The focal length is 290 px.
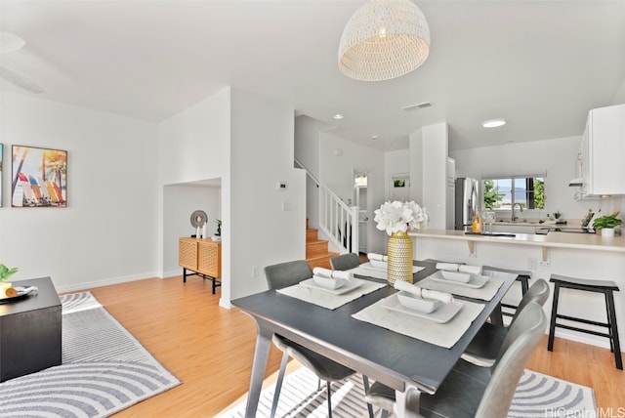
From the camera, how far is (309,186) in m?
5.67

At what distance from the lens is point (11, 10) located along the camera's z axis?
6.97ft

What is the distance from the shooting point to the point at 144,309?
348cm

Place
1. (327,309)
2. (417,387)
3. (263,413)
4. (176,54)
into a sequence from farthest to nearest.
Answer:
(176,54), (263,413), (327,309), (417,387)

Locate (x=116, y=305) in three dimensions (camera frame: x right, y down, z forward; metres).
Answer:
(-2.45, 1.20, 3.60)

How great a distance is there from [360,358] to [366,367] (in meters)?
0.06

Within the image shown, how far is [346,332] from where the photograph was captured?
1.13 meters

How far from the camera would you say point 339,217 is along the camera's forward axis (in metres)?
5.59

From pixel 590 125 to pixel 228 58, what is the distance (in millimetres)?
3383

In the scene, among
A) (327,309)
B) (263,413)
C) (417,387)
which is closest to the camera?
(417,387)

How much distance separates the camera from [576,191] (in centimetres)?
552

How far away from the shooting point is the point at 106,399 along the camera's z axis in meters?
1.85

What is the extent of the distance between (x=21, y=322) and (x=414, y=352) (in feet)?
8.73

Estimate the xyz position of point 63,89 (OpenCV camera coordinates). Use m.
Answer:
(-3.08, -1.48, 3.57)

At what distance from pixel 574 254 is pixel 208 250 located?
4114mm

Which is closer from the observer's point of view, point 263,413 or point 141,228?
point 263,413

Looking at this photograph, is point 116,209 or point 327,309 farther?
point 116,209

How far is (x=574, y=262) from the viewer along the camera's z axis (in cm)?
269

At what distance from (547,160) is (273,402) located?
693 cm

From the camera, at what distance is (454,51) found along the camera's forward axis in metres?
2.60

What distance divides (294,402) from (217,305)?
6.89 ft

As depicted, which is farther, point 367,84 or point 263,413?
point 367,84

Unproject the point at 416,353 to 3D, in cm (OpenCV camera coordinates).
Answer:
(35, 49, 98)
